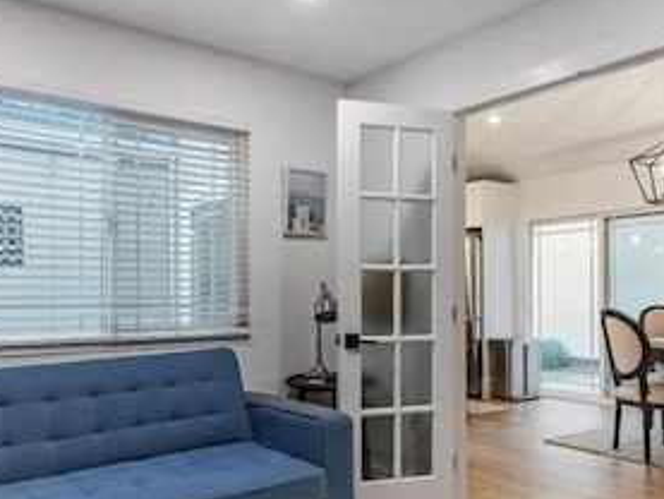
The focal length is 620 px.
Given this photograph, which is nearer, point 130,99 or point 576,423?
point 130,99

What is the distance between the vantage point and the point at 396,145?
3204 millimetres

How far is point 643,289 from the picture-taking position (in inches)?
262

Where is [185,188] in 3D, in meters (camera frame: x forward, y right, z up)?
(3.29, -0.79, 0.31)

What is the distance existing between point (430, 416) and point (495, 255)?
169 inches

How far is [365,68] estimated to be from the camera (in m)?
3.80

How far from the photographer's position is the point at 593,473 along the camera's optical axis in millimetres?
4052

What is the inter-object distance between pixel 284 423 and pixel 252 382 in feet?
2.23

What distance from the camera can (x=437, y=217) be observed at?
3197 mm

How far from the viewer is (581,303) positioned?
717cm

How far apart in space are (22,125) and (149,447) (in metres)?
1.56

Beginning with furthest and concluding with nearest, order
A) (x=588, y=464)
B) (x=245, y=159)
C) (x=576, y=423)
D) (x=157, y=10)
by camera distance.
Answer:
(x=576, y=423) → (x=588, y=464) → (x=245, y=159) → (x=157, y=10)

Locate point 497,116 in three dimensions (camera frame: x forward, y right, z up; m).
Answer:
(5.35, 1.34, 1.08)

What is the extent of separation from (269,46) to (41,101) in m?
1.22

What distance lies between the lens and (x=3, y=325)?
104 inches

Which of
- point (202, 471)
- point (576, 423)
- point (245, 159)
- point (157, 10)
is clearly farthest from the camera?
point (576, 423)

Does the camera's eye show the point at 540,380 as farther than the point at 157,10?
Yes

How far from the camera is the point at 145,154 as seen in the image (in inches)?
124

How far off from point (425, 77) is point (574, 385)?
16.2 feet

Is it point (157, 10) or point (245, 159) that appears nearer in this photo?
point (157, 10)

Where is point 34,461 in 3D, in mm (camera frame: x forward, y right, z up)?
(2371, -1199, -856)

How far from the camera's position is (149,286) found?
3116mm

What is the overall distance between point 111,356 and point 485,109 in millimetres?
2222
